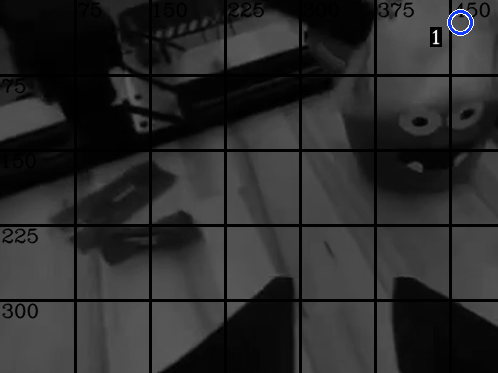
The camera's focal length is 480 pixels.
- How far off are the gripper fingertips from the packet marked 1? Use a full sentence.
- The separation between the fingertips and the packet marked 1 measures 84 millimetres.
